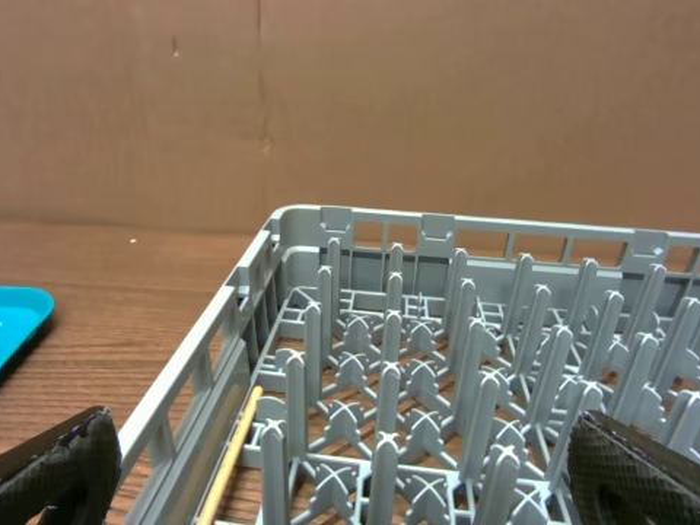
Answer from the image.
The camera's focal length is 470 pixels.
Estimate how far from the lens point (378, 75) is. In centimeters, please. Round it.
54 centimeters
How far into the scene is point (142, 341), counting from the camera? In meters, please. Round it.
0.41 meters
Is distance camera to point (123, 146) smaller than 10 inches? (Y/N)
N
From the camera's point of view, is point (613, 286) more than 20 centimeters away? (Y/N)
Y
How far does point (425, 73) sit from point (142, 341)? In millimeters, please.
408 millimeters
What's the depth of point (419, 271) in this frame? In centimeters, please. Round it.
46 centimeters
